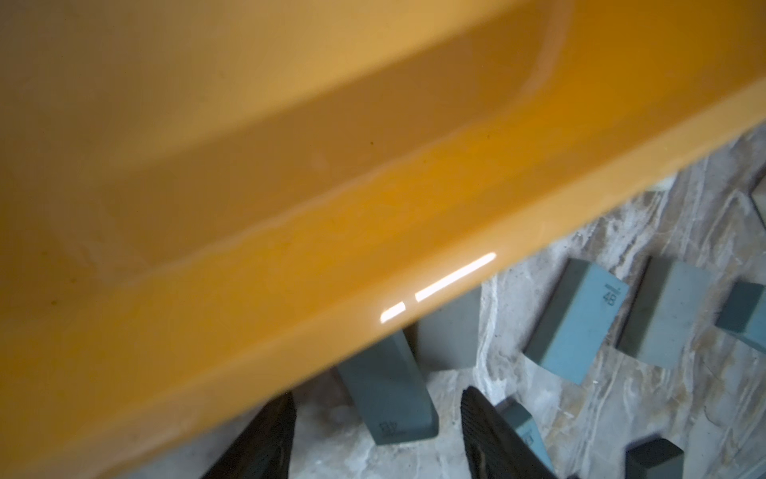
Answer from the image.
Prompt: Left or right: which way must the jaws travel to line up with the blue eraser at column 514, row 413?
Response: Right.

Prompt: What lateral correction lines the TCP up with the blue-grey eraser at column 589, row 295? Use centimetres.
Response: 8.3 cm to the right.

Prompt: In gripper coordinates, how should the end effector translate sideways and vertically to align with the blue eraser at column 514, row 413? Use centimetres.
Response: 5.7 cm to the right, then 2.0 cm down.

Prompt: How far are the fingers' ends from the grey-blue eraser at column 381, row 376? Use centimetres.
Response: Approx. 1.3 cm.

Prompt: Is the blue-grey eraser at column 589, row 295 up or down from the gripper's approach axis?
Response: Up.

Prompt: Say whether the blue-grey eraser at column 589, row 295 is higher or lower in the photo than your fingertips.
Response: Higher.

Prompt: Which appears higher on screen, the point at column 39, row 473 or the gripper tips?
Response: The gripper tips.

